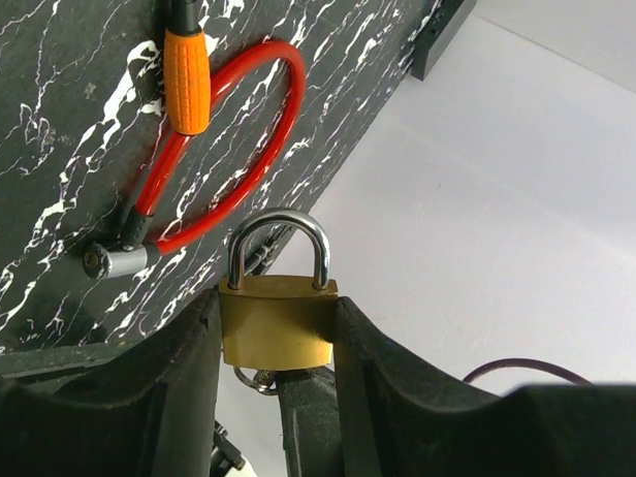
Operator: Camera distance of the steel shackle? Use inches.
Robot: Approximately 5.2 inches.
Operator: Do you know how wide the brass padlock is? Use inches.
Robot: Approximately 1.5 inches.
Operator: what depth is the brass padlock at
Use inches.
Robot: Approximately 5.4 inches.
